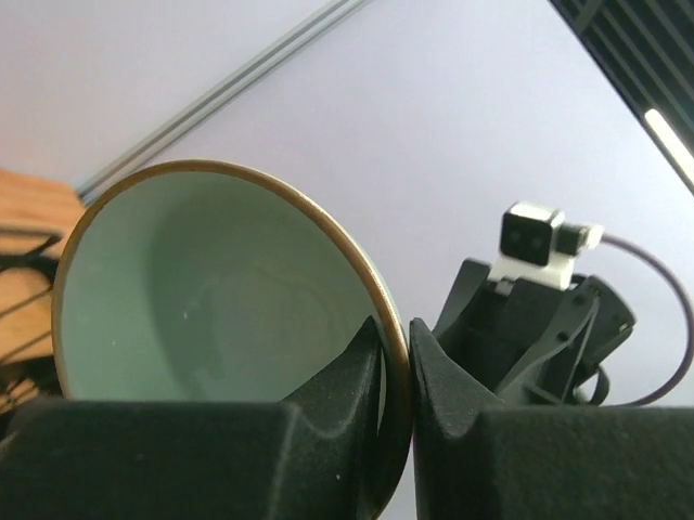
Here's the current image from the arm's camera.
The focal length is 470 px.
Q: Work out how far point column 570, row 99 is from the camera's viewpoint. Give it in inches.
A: 33.3 in
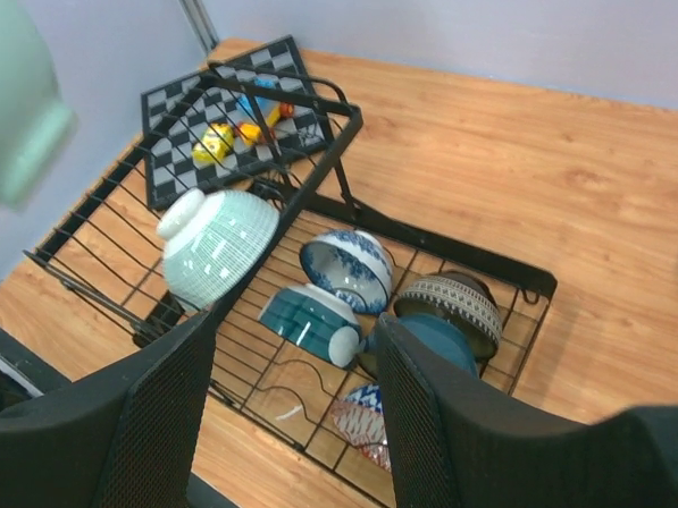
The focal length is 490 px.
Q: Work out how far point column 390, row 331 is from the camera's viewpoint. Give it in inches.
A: 4.8 in
